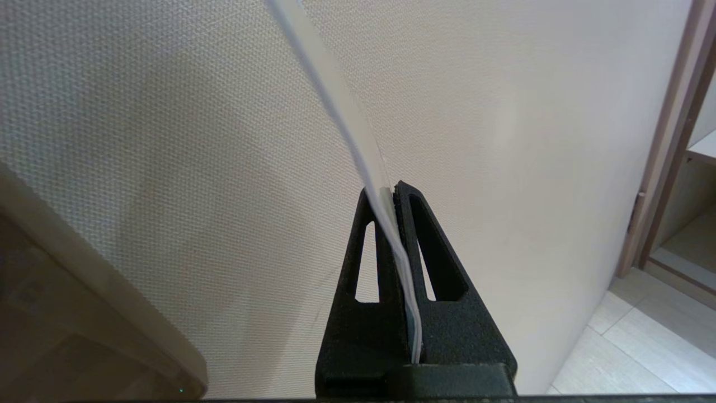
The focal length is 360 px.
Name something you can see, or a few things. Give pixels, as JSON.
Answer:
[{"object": "sign", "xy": [340, 121]}]

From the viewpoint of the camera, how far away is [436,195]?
0.893 feet

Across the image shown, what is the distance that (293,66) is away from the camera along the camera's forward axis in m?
0.159
